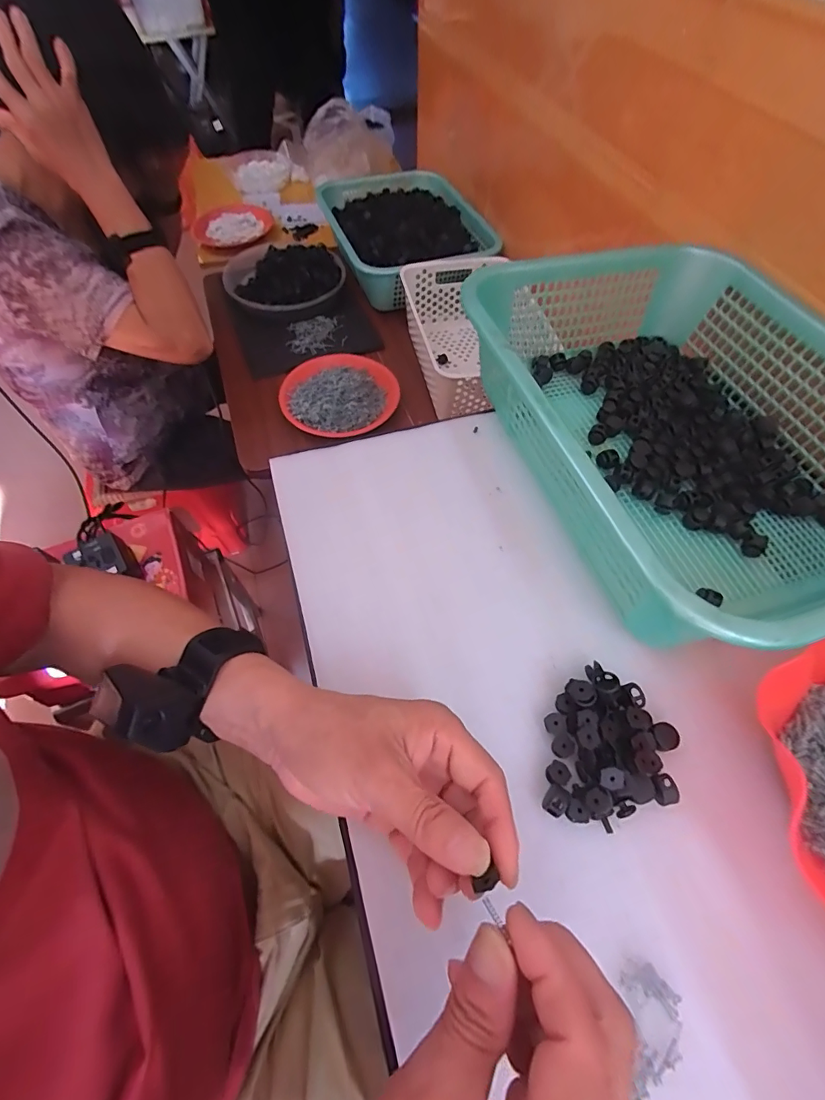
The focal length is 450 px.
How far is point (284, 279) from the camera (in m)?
0.877
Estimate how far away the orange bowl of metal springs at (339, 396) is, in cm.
76.8
